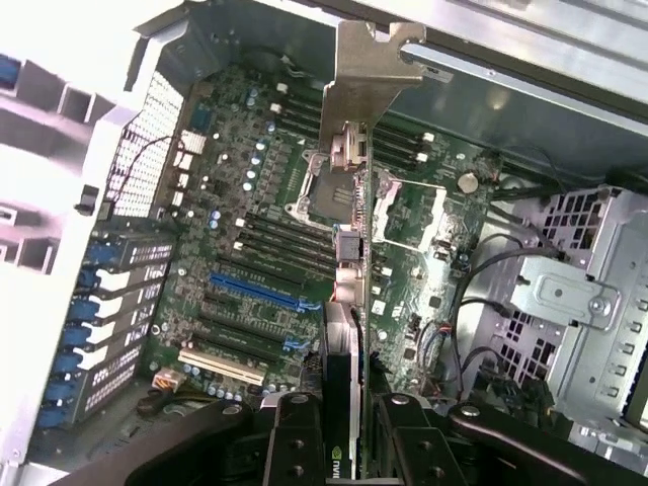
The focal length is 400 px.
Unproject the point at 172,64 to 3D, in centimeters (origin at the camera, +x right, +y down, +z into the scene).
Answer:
(-11.1, -13.5, 29.0)

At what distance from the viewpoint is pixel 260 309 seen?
39.9 centimetres

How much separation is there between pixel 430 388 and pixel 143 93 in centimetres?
36.3

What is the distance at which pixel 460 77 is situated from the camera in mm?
263

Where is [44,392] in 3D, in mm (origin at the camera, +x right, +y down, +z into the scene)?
(-177, 92, 250)

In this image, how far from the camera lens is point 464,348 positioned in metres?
0.416

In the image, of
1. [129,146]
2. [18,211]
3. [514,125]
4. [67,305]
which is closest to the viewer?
[67,305]

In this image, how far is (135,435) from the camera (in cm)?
31.4

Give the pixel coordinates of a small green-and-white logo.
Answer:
(335, 472)

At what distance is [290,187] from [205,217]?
0.089 metres

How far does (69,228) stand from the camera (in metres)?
0.245

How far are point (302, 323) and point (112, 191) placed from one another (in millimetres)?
213

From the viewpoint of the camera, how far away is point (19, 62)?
0.363 m

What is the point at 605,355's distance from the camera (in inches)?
12.82

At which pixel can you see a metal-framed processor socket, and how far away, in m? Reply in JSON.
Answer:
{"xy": [325, 192], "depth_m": 0.394}

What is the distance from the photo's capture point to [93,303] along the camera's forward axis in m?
0.283

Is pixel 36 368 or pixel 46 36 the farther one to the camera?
pixel 46 36

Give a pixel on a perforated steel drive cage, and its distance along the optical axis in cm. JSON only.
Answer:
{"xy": [568, 293], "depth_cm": 32.1}

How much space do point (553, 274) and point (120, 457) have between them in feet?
1.089

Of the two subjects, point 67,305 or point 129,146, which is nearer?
point 67,305
